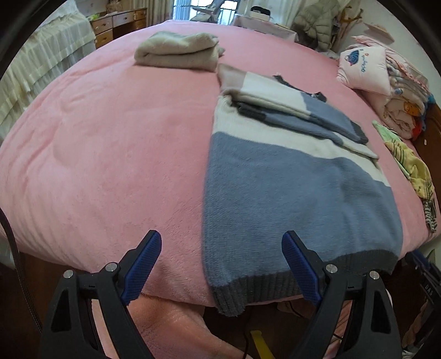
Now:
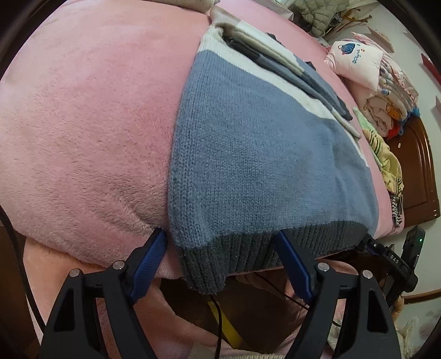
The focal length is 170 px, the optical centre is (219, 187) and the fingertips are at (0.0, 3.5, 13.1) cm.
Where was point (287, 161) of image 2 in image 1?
[287, 220]
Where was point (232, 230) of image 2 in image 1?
[246, 274]
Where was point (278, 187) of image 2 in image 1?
[278, 242]
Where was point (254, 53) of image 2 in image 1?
[261, 114]
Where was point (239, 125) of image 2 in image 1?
[248, 201]
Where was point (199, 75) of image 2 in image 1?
[214, 166]
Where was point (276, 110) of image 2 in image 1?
[281, 174]
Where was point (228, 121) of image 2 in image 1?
[239, 200]
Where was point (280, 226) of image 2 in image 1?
[283, 269]
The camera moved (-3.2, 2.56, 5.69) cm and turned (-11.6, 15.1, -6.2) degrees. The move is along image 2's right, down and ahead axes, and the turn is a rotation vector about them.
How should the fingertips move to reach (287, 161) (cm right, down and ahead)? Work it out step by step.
In image 1: (287, 220)
Lens distortion: small
With the camera's turn undone = (287, 220) rotated by (11.6, -15.1, 6.2) degrees = (236, 188)
Shift in x = 236 - 287 = -51 px
Pixels from centre = 236 - 219 = 17 px
Depth = (focal length * move right - pixels from centre * move ahead) / shift = (170 * (-3.2) - 17 * 5.69) / (-51) = (-544 - 96.73) / (-51) = -640.73 / (-51) = 12.6 cm
Right of the camera: about 5.4 cm
Down from the camera: about -2.1 cm
Offset = (right, down, depth) - fingertips = (5.4, -2.1, 12.6) - (0.0, 3.5, 13.1) = (5.4, -5.6, -0.5) cm
Would closing now pinch that exact spot? no
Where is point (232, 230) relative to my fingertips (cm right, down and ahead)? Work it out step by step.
In image 1: (246, 274)
Lens distortion: large, but it mostly cancels out here
With the camera's turn undone = (246, 274) rotated by (11.6, -15.1, 6.2) degrees = (193, 234)
Shift in x = 193 - 232 = -39 px
Pixels from centre = 193 - 219 = -26 px
Depth = (focal length * move right - pixels from centre * move ahead) / shift = (170 * (-3.2) - (-26) * 5.69) / (-39) = (-544 - (-147.94)) / (-39) = -396.06 / (-39) = 10.2 cm
Right of the camera = (x - centre x) * depth / focal length = (232 - 219) * 10.2 / 170 = 0.8 cm
Down from the camera = (y - centre y) * depth / focal length = (230 - 187) * 10.2 / 170 = 2.6 cm
Offset = (right, down, depth) - fingertips = (0.8, 2.6, 10.2) - (0.0, 3.5, 13.1) = (0.8, -0.9, -2.9) cm
Would closing now pinch that exact spot? maybe
